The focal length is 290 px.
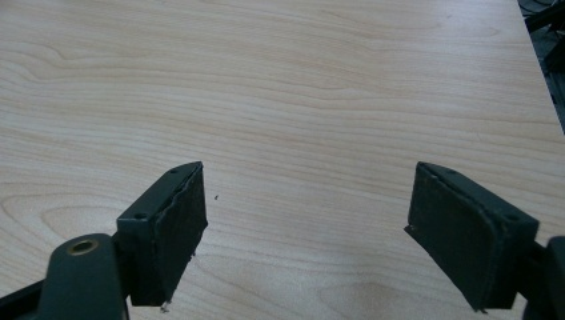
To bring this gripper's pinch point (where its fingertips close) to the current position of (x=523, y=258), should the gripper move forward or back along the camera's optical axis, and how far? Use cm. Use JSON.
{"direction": "back", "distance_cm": 5.1}

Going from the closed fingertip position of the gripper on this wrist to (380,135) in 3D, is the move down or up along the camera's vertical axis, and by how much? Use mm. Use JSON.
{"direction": "up", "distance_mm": 21}

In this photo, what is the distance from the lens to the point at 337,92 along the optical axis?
19.1cm

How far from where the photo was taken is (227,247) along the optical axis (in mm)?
135

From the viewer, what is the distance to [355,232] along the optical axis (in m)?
0.14

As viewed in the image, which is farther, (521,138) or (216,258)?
(521,138)

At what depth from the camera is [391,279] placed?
0.405 ft

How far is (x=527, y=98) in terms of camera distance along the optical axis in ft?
0.59

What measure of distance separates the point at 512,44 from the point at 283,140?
18.9cm

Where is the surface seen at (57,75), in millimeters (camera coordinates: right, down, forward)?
(-168, -63, 215)

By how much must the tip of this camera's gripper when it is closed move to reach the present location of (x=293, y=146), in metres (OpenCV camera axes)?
(-0.002, -0.014, 0.055)

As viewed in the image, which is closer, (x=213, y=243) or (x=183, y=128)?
(x=213, y=243)

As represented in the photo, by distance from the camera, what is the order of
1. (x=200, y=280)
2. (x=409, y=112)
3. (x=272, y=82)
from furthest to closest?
1. (x=272, y=82)
2. (x=409, y=112)
3. (x=200, y=280)

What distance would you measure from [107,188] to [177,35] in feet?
0.47

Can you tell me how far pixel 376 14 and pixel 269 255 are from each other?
218mm

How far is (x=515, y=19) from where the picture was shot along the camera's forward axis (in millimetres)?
230

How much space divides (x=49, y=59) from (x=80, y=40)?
29 millimetres

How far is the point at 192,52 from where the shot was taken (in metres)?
0.22

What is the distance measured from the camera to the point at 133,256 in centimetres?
6.6

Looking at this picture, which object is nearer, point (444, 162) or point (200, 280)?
point (200, 280)

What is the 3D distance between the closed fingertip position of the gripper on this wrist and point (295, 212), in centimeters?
3.7

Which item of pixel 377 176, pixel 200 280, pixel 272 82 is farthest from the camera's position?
pixel 272 82

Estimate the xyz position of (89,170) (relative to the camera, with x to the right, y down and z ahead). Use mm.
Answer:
(-109, 6, 164)

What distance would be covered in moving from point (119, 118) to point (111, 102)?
0.02 m

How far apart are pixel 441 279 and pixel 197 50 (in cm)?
21.7

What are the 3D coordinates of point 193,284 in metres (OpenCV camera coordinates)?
(-0.038, 0.055, 0.126)

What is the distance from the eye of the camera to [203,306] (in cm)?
12.1
